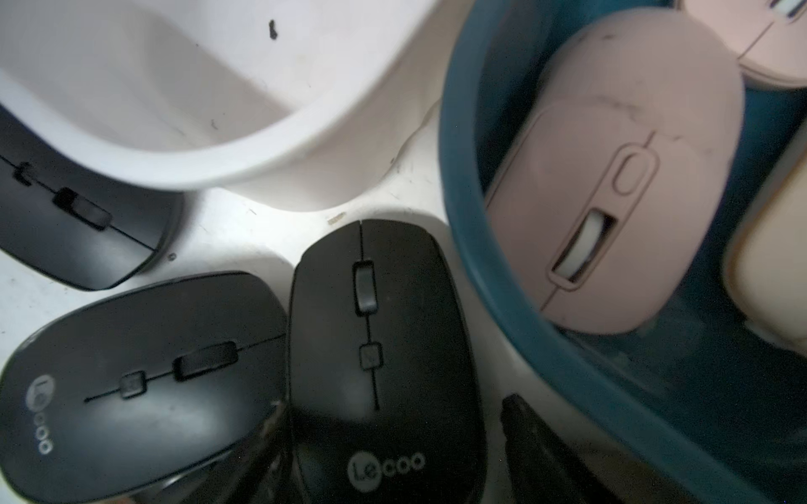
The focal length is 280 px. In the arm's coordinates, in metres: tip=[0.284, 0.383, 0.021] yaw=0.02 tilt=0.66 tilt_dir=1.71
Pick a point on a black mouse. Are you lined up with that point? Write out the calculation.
Black mouse: pixel (380, 348)
Where the gripper would land if it went straight down: (402, 409)
Offset right in the picture ≈ -0.005 m
Offset up in the picture ≈ 0.021 m
Picture right, in the arm's axes = (cos(yaw), sin(yaw)) = (cos(0.02), sin(0.02)) = (1.000, 0.020)
Picture up, in the arm's axes = (-sin(yaw), cos(yaw)) = (-0.020, 1.000)
Move = offset right * picture right + offset up * picture up = -0.005 * (1.000, 0.020) + 0.021 * (-0.020, 1.000) = (-0.005, 0.021) m
New position = tip + move = (0.284, 0.383) + (-0.005, 0.021) = (0.279, 0.404) m
Distance to move = sqrt((-0.005)^2 + 0.021^2) = 0.022 m
Lined up (within 0.02 m)? 0.022 >= 0.02, so no
